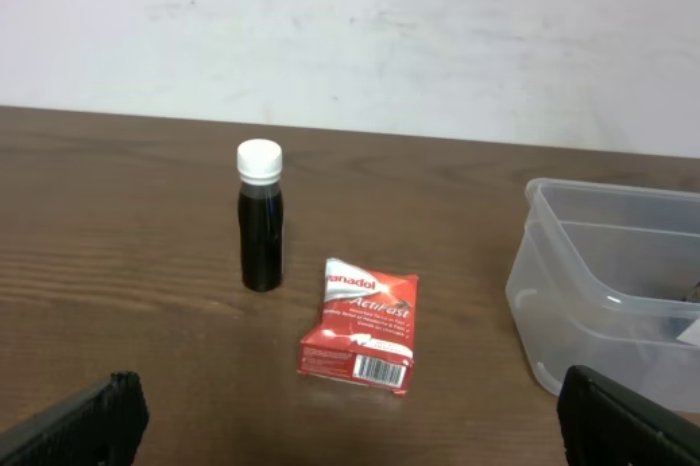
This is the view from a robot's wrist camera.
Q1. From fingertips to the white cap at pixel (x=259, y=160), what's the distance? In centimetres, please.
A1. 21.5 cm.

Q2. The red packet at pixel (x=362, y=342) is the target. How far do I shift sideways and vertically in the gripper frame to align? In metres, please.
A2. Right 0.013 m; down 0.103 m.

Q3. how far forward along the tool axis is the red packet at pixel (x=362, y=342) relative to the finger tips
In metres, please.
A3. 0.140 m.

